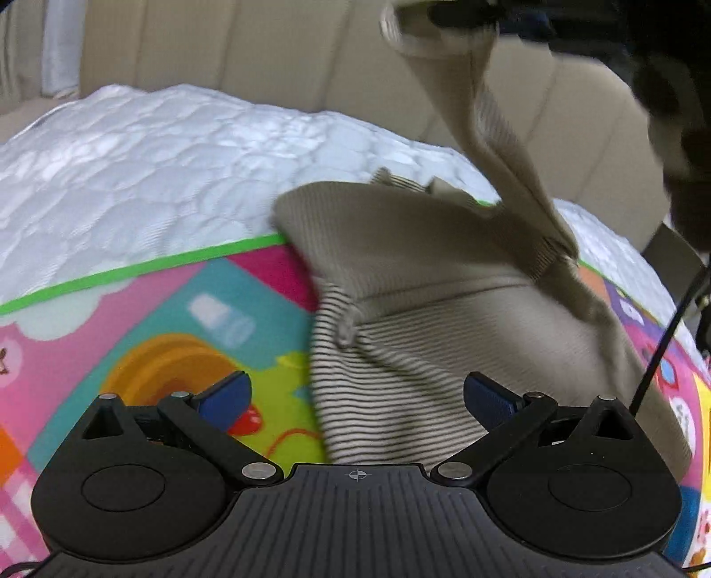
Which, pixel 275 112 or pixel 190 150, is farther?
pixel 275 112

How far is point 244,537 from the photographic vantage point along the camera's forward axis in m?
0.041

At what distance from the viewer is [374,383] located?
18.3 centimetres

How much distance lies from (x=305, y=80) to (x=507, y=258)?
0.434 m

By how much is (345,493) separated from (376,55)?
0.569 meters

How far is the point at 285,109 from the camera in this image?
477 mm

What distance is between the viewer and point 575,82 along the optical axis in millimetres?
416

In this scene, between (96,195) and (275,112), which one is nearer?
(96,195)

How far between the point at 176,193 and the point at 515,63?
1.821ft

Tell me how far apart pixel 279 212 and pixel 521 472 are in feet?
0.796

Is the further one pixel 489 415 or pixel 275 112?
pixel 275 112

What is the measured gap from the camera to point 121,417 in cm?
7.0

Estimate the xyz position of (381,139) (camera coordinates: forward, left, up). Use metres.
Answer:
(0.486, -0.039, 0.247)

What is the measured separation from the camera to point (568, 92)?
1.417ft

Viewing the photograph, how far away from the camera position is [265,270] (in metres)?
0.228

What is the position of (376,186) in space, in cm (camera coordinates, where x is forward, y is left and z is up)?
(27.2, -1.7, 9.2)

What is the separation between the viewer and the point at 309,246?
0.230 meters

